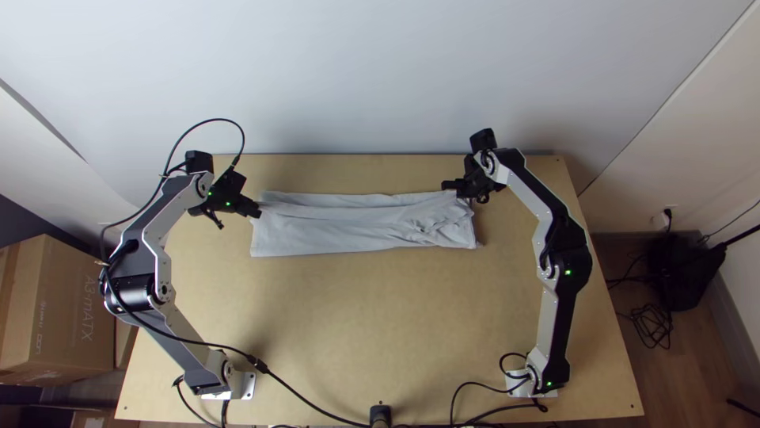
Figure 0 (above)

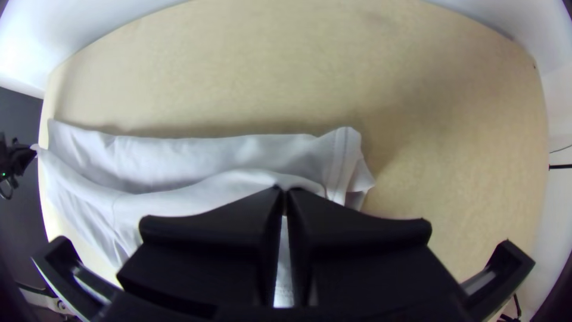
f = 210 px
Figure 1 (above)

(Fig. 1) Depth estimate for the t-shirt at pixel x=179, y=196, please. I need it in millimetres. 139 mm
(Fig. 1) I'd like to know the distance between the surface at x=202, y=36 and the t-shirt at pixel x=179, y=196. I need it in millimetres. 148 mm
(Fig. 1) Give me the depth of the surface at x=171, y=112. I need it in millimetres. 168 mm
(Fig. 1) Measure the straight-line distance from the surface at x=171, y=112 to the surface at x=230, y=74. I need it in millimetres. 67 mm
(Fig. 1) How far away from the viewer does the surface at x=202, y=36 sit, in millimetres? 172 mm
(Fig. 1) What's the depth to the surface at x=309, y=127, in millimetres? 147 mm
